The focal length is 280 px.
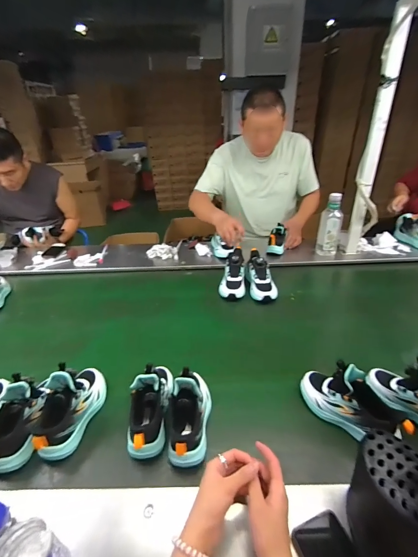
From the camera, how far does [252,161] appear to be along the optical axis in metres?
1.396

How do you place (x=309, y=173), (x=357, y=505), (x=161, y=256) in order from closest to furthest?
(x=357, y=505) < (x=161, y=256) < (x=309, y=173)

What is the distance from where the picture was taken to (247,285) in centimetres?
102.3

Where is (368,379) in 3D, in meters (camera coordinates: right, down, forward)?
(0.371, 0.235, 0.652)

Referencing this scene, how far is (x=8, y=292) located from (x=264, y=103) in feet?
4.059

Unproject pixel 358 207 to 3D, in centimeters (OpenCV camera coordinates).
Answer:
(60.9, -29.0, 114.3)

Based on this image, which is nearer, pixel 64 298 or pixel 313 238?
pixel 64 298

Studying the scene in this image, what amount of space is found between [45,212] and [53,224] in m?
0.137

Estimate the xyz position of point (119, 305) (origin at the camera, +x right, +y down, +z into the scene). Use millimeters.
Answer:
(-338, 103, 1062)

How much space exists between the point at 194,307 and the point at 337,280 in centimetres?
63.9

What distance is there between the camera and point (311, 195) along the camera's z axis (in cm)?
143.3

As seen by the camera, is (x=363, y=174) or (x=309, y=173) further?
(x=309, y=173)

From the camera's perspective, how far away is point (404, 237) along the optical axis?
1.363 metres

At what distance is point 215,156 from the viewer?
137.0cm

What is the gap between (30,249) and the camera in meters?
1.362

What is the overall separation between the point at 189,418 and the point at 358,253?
1054 mm

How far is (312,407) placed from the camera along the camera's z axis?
1.958 feet

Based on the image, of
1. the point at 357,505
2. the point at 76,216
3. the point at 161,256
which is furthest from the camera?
the point at 76,216

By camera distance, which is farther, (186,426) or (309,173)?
(309,173)

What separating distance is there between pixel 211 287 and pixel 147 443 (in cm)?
63.1

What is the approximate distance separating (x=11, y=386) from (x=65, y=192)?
127.3 cm

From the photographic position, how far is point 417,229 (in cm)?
129.4

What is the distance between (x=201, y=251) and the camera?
4.053 feet
